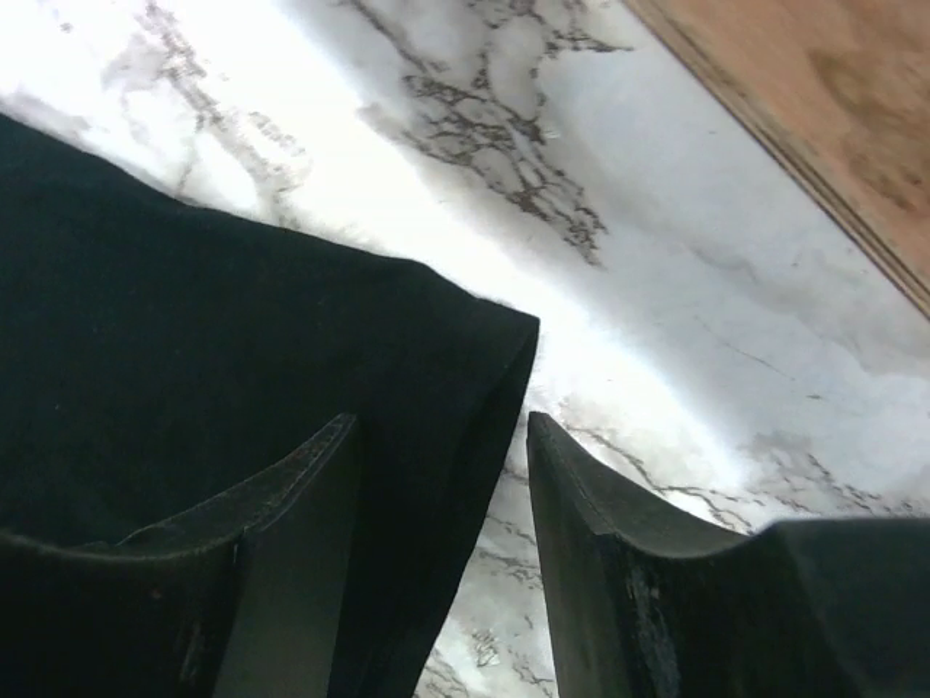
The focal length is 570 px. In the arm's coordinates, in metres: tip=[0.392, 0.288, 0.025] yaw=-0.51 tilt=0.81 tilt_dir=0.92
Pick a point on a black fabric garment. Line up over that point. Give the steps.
Black fabric garment: pixel (182, 342)
Where the gripper would land: (444, 424)
Offset right in the picture ≈ -0.066 m
Offset up in the picture ≈ 0.024 m
Picture right, in the arm's axes = (cos(yaw), sin(yaw)) = (cos(-0.51), sin(-0.51)) = (0.873, -0.488)
Picture up, in the arm's axes = (-sin(yaw), cos(yaw)) = (0.488, 0.873)
Move = offset right · picture right + offset up · picture up = -0.066 · (0.873, -0.488) + 0.024 · (0.488, 0.873) = (-0.046, 0.053) m
Target = tip + move = (0.392, 0.288) + (-0.046, 0.053) = (0.346, 0.341) m
Length of the move = √((-0.046)² + 0.053²) = 0.070 m
Lined up before the move (within 0.02 m)? 0.070 ≥ 0.02, so no
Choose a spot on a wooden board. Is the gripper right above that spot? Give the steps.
Wooden board: pixel (824, 79)
Where the gripper would land: (444, 424)
Offset right in the picture ≈ 0.101 m
Offset up in the picture ≈ 0.091 m
Picture right, in the arm's axes = (cos(yaw), sin(yaw)) = (cos(-0.51), sin(-0.51)) = (0.873, -0.488)
Picture up, in the arm's axes = (-sin(yaw), cos(yaw)) = (0.488, 0.873)
Move = offset right · picture right + offset up · picture up = 0.101 · (0.873, -0.488) + 0.091 · (0.488, 0.873) = (0.133, 0.030) m
Target = tip + move = (0.392, 0.288) + (0.133, 0.030) = (0.525, 0.318) m
Length of the move = √(0.133² + 0.030²) = 0.136 m
Lined up (within 0.02 m)? 0.136 ≥ 0.02, so no
